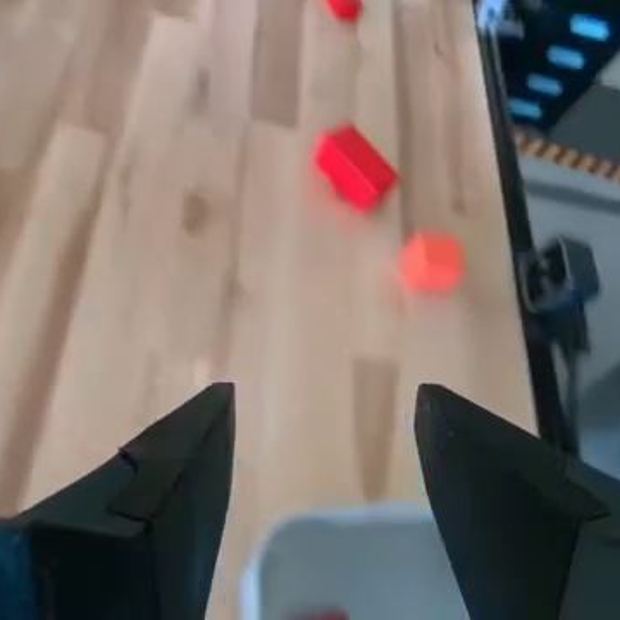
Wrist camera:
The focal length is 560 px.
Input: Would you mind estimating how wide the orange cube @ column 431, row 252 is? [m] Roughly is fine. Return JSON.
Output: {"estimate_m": 0.04}
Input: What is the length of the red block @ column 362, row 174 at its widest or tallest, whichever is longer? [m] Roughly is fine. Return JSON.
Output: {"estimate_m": 0.06}
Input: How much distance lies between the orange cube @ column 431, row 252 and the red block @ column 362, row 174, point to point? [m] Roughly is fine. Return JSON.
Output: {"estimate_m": 0.08}
